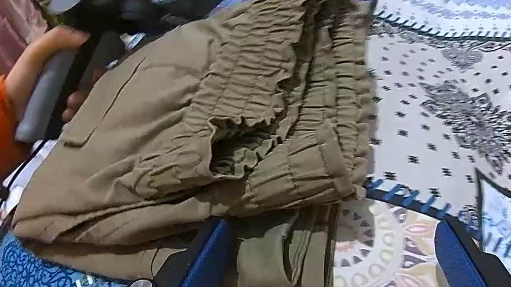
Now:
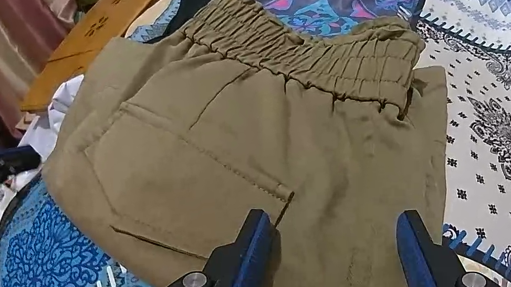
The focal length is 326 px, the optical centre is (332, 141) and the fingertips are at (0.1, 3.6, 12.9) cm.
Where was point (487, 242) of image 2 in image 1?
[442, 200]
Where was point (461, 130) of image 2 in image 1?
[411, 107]
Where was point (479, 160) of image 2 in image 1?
[430, 131]
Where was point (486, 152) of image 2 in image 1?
[438, 125]
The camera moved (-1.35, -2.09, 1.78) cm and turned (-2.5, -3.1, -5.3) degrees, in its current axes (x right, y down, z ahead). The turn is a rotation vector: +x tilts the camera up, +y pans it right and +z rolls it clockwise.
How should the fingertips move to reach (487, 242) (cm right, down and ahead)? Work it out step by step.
Match in image 1: (442, 200)
Lens distortion: too large to triangulate
Estimated depth ≈ 14.7 cm
Right of the camera ≈ 7.9 cm
Down from the camera ≈ 5.1 cm
From the fingertips = (right, down, depth) − fingertips = (7.9, 5.1, 14.7) − (0.1, 3.6, 12.9) = (7.8, 1.5, 1.8) cm
Would closing now pinch that exact spot? no
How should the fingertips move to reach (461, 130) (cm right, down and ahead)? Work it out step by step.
Match in image 1: (411, 107)
Lens distortion: small
Without the rotation = (411, 107) rotated by (2.5, 3.1, 5.3) degrees = (434, 100)
Parallax in y = 100 − 130 = -30 px
Pixels from centre = 100 − 141 = -41 px
Depth = (focal length × move down − pixels from centre × move ahead) / parallax = (326 × (-2.09) − (-41) × 1.78) / (-30) = (-681.34 − (-72.98)) / (-30) = -608.36 / (-30) = 20.3 cm
Right of the camera ≈ 8.5 cm
Down from the camera ≈ -0.7 cm
From the fingertips = (right, down, depth) − fingertips = (8.5, -0.7, 20.3) − (0.1, 3.6, 12.9) = (8.4, -4.3, 7.4) cm
Would closing now pinch that exact spot? no
